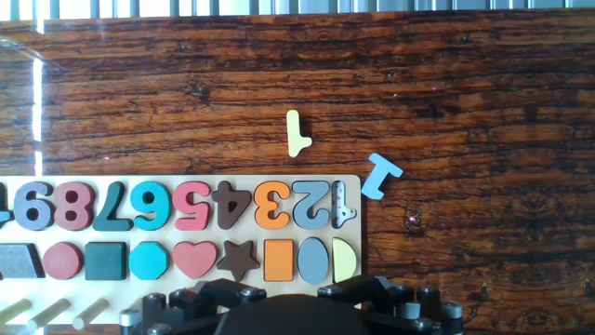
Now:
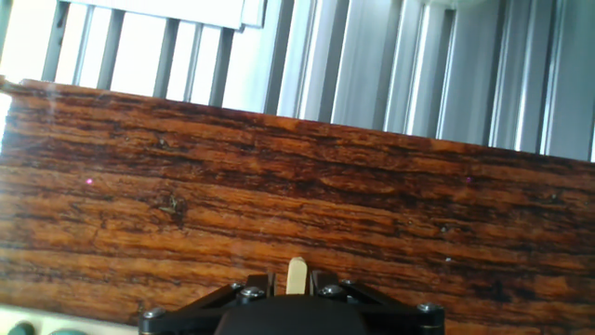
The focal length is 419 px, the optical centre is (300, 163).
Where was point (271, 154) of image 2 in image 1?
[260, 44]
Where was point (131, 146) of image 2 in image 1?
[162, 54]
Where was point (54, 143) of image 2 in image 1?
[109, 61]
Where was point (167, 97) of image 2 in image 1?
[180, 14]
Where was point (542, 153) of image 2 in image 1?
[452, 8]
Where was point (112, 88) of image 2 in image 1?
[141, 15]
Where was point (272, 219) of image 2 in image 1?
[270, 89]
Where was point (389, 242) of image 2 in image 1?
[353, 91]
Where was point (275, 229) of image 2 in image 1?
[273, 95]
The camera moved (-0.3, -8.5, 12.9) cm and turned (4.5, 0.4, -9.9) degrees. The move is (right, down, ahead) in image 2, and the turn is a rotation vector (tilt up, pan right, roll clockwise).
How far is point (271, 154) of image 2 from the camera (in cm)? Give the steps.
Match in image 1: (260, 44)
Lens distortion: small
Without the rotation = (260, 44) rotated by (-4.5, -0.4, 9.9) degrees = (276, 73)
Shift in y = 73 - 154 = -81 px
Pixels from centre = 73 - 163 = -90 px
Depth = (focal length * move down - pixels from centre * move ahead) / shift = (419 * (-8.5) - (-90) * 12.9) / (-81) = (-3561.5 - (-1161)) / (-81) = -2400.5 / (-81) = 29.6 cm
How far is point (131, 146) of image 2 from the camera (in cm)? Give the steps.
Match in image 1: (162, 54)
Lens distortion: small
Without the rotation = (162, 54) rotated by (-4.5, -0.4, 9.9) degrees = (179, 66)
Shift in y = 66 - 146 = -80 px
Pixels from centre = 66 - 163 = -97 px
Depth = (focal length * move down - pixels from centre * move ahead) / shift = (419 * (-8.5) - (-97) * 12.9) / (-80) = (-3561.5 - (-1251.3)) / (-80) = -2310.2 / (-80) = 28.9 cm
